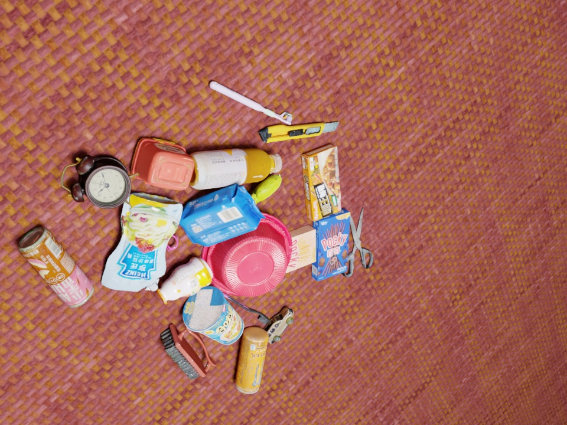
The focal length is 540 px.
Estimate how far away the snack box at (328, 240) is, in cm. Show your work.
Edges: (331, 214), (330, 277)
Actual span across the line of sight: about 14.1 cm
Span in the image = sqrt((331 - 330)^2 + (277 - 214)^2) = 63 px
Distance from the camera = focal length * actual span / span in the image = 540 * 14.1 / 63 = 120.9 cm
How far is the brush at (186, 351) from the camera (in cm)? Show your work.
Edges: (165, 329), (205, 376)
Actual span across the line of sight: about 12.8 cm
Span in the image = sqrt((205 - 165)^2 + (376 - 329)^2) = 62 px
Distance from the camera = focal length * actual span / span in the image = 540 * 12.8 / 62 = 111.5 cm
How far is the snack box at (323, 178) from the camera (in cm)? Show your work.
Edges: (318, 147), (324, 216)
Actual span across the line of sight: about 14.6 cm
Span in the image = sqrt((324 - 318)^2 + (216 - 147)^2) = 69 px
Distance from the camera = focal length * actual span / span in the image = 540 * 14.6 / 69 = 114.3 cm
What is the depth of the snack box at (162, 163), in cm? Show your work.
Edges: (132, 156), (194, 171)
Actual span across the line of sight: about 10.8 cm
Span in the image = sqrt((194 - 132)^2 + (171 - 156)^2) = 64 px
Distance from the camera = focal length * actual span / span in the image = 540 * 10.8 / 64 = 91.1 cm
